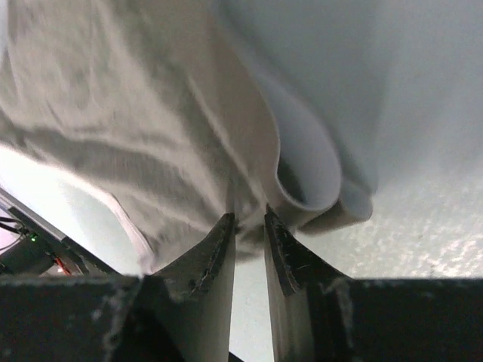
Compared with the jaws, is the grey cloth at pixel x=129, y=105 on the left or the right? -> Left
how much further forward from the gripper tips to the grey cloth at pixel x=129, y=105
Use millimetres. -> 51 millimetres
